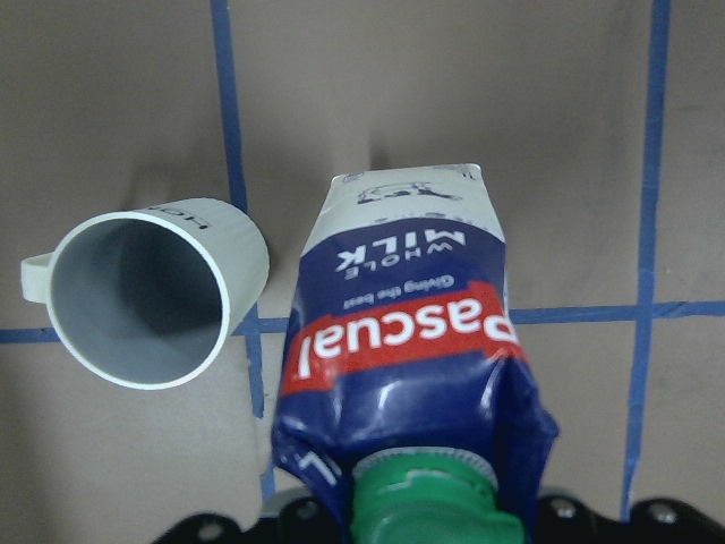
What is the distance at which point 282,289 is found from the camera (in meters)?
0.33

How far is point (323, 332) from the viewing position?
134 mm

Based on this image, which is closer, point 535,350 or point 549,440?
point 549,440

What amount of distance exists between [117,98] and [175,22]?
0.181 ft

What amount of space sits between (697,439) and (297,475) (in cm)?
32.6

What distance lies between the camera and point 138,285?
0.30m

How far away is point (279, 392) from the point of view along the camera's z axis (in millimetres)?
129

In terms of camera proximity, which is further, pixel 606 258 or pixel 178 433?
pixel 178 433

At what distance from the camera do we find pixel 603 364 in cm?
33.1

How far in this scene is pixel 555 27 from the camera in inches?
11.30

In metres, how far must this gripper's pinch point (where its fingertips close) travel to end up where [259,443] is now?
0.22

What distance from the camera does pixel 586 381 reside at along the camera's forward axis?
334mm

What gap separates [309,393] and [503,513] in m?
0.05

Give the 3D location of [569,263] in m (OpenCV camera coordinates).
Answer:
(0.121, -0.003, 0.317)

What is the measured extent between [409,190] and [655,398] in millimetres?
244

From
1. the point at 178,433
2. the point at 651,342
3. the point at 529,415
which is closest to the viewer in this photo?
the point at 529,415

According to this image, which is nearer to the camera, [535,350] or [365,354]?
[365,354]

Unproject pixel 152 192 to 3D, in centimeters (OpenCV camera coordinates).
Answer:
(-13.1, -4.6, 31.6)

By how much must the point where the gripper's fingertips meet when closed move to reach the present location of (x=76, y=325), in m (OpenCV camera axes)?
(-0.147, -0.033, 0.083)

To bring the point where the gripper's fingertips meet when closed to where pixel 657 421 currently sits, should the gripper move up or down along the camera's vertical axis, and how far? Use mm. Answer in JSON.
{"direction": "down", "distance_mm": 39}

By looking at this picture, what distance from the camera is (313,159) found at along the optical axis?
1.010 feet

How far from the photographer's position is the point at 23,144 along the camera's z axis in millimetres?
312

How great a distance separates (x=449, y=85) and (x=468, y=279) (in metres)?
0.19

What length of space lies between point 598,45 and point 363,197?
184 millimetres

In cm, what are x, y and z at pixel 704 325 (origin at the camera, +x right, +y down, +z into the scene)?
(20.7, 3.6, 32.3)

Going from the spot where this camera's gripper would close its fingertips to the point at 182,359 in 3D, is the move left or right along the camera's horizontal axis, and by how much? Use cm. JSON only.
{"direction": "left", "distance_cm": 10.5}

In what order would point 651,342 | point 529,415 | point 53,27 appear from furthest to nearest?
point 651,342, point 53,27, point 529,415
